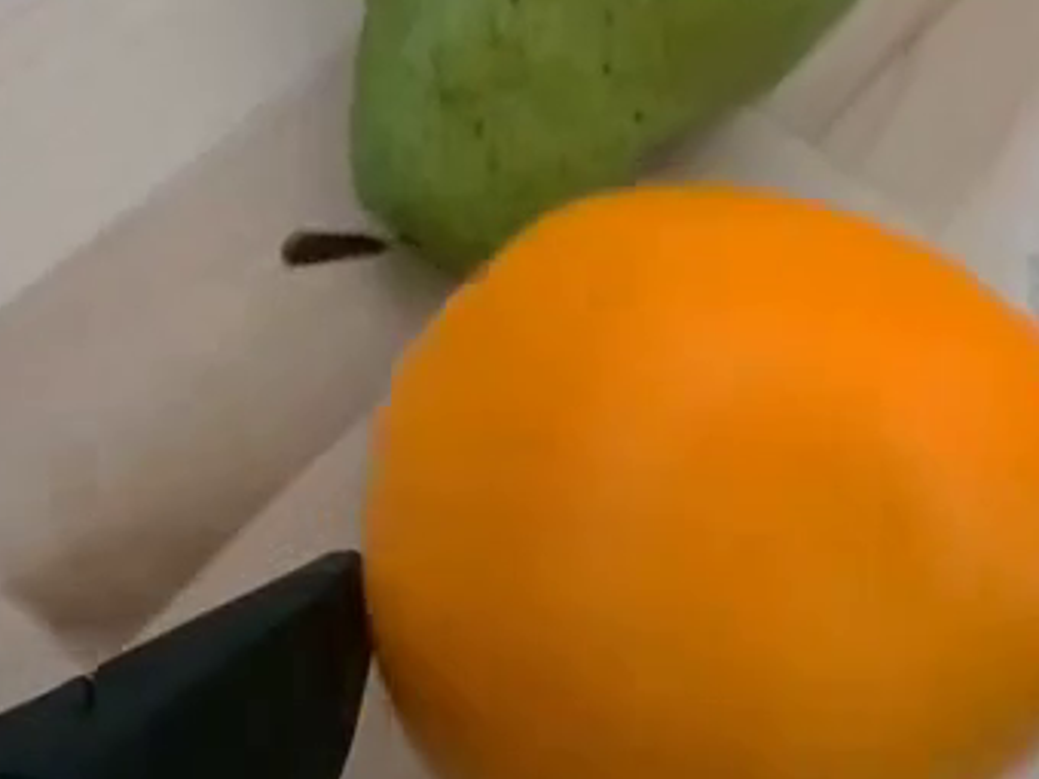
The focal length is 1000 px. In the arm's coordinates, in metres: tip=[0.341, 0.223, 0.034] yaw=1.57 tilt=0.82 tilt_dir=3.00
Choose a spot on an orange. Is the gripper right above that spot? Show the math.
Orange: pixel (744, 557)
Spot straight below the gripper: (738, 593)
Error right in the picture ≈ -0.008 m
Error up in the picture ≈ -0.007 m, after correcting for the viewing angle (in raw pixels, the point is above the landing spot)
Picture right, in the arm's axes = (cos(yaw), sin(yaw)) = (cos(1.57), sin(1.57)) = (0.001, 1.000)
Picture up, in the arm's axes = (-sin(yaw), cos(yaw)) = (-1.000, 0.001)
Move = error right × picture right + error up × picture up = -0.008 × (0.001, 1.000) + (-0.007) × (-1.000, 0.001) = (0.007, -0.008) m
Goal = tip + move = (0.341, 0.223) + (0.007, -0.008) = (0.348, 0.215) m
Distance to move = √(0.007² + (-0.008)²) = 0.011 m
Lined up (within 0.02 m)? 0.011 < 0.02, so yes
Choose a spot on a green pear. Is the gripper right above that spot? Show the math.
Green pear: pixel (606, 22)
Spot straight below the gripper: (738, 593)
Error right in the picture ≈ -0.018 m
Error up in the picture ≈ 0.064 m
Picture right, in the arm's axes = (cos(yaw), sin(yaw)) = (cos(1.57), sin(1.57)) = (0.001, 1.000)
Picture up, in the arm's axes = (-sin(yaw), cos(yaw)) = (-1.000, 0.001)
Move = error right × picture right + error up × picture up = -0.018 × (0.001, 1.000) + 0.064 × (-1.000, 0.001) = (-0.064, -0.018) m
Goal = tip + move = (0.341, 0.223) + (-0.064, -0.018) = (0.277, 0.205) m
Distance to move = √((-0.064)² + (-0.018)²) = 0.066 m
Lined up (within 0.02 m)? 0.066 ≥ 0.02, so no
